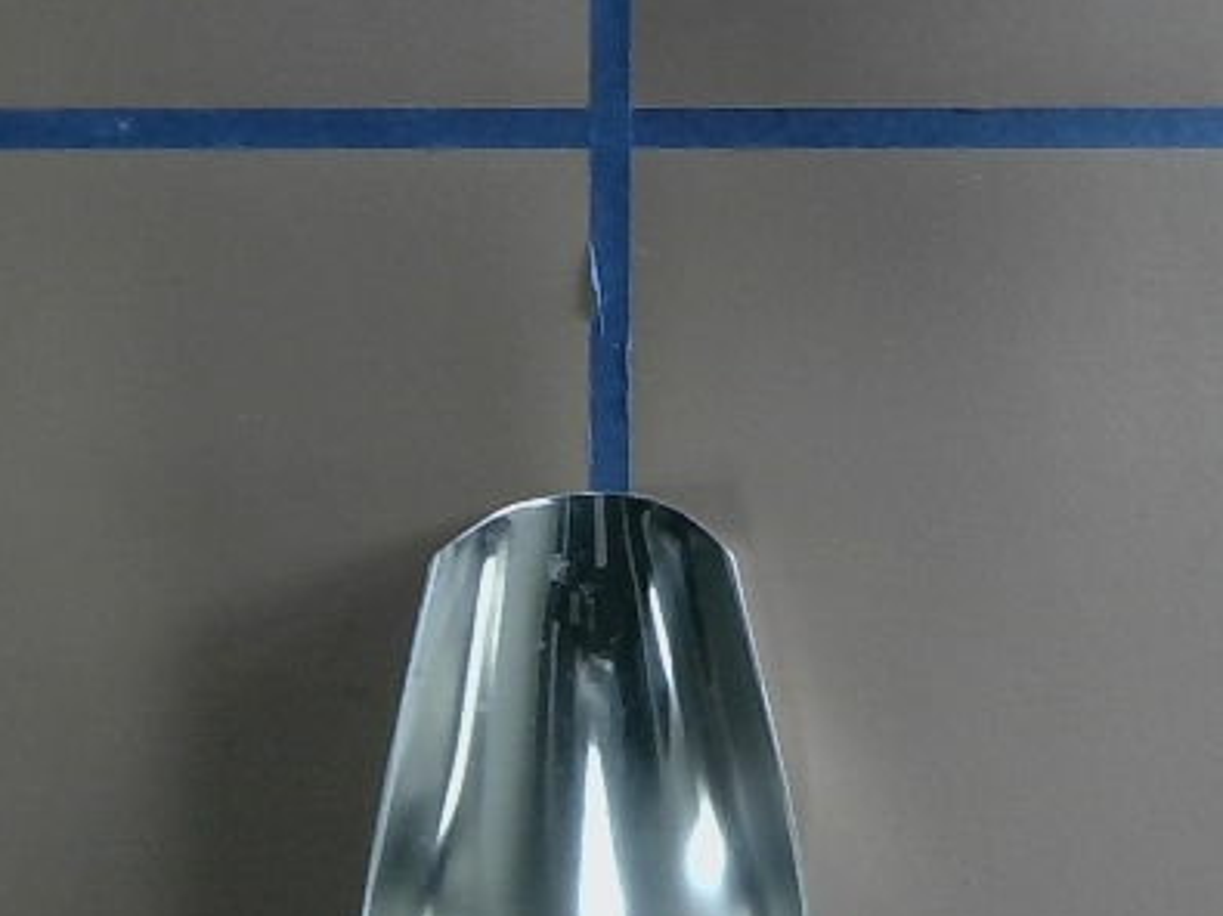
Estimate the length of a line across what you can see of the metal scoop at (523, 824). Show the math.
True size ≈ 9.3 cm
Opposite edges: (379, 824), (791, 824)
Size in the image = 791 - 379 = 412 px
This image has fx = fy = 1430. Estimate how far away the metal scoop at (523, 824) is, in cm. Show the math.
Distance from the camera = focal length * true size / size in the image = 1430 * 9.3 / 412 = 32.3 cm
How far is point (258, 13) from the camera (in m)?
0.349
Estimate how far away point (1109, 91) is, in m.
0.353
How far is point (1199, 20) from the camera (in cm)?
35.3
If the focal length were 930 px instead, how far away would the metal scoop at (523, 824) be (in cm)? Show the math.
Distance from the camera = focal length * true size / size in the image = 930 * 9.3 / 412 = 21.0 cm
